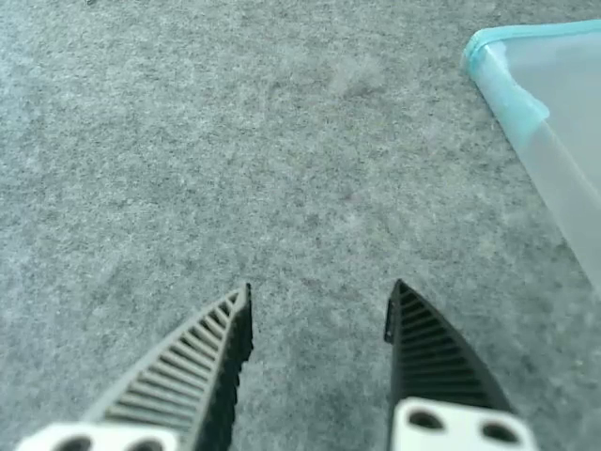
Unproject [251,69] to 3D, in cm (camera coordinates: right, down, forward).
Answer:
(-2.7, -9.0, 24.0)

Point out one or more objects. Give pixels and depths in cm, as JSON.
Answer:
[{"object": "pouch", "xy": [540, 103], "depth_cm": 21.2}]

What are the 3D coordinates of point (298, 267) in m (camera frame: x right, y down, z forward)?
(-0.001, 0.017, 0.182)

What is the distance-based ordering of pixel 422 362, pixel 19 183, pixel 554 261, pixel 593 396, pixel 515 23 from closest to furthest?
pixel 422 362 → pixel 593 396 → pixel 554 261 → pixel 19 183 → pixel 515 23

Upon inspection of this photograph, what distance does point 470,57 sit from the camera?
232mm

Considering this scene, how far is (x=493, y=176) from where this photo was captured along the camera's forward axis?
20.2 centimetres

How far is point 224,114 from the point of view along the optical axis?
224 mm

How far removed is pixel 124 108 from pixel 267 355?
0.153 metres

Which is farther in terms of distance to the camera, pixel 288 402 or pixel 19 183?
pixel 19 183

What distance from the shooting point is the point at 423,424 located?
0.081m

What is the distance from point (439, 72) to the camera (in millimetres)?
236

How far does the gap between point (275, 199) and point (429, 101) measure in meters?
0.100

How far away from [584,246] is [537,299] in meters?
0.035

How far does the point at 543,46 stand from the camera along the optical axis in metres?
0.243

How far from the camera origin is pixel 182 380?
0.289 feet

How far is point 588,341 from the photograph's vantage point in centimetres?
16.4

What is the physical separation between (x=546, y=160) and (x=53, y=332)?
0.233 metres

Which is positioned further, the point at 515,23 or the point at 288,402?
the point at 515,23
